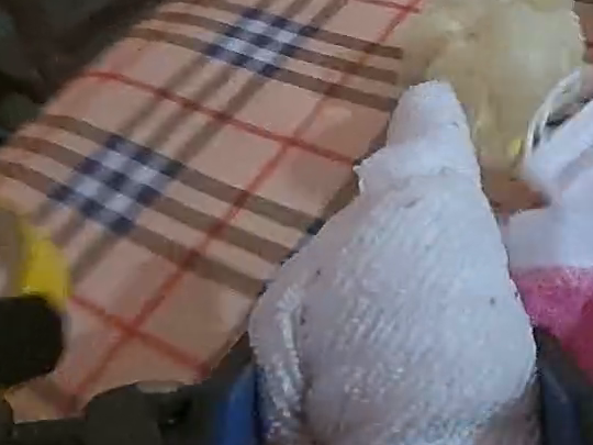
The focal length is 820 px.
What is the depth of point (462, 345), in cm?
11.2
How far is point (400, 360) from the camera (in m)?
0.11
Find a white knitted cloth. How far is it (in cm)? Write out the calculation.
Pixel: (389, 336)
Edges: (259, 369), (527, 317)
Size in pixels = √((527 − 259)² + (369 − 317)²) = 273 px
Real size ≈ 4.0 cm
Distance = focal length × real size ÷ size in pixels = 820 × 4.0 ÷ 273 = 12.0 cm
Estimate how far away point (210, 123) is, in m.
0.33
